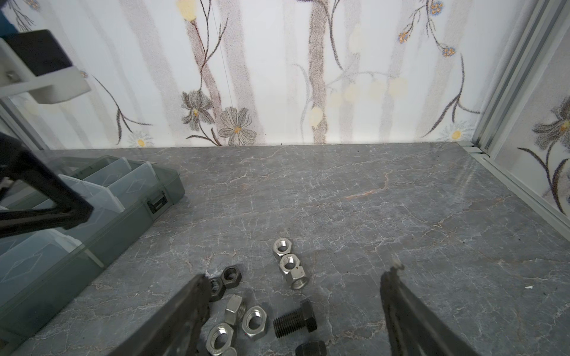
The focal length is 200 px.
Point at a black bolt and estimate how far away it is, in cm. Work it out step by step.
Position in the image: (294, 322)
Opposite edges: (273, 323), (314, 314)
Size in the image = √((314 − 273)² + (323 − 314)²) = 42 px
Physical size ≈ 4.2 cm
Depth = focal length × physical size / size in the image = 200 × 4.2 / 42 = 20.0 cm
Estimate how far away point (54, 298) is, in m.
0.23
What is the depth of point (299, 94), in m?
0.46
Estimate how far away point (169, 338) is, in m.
0.07
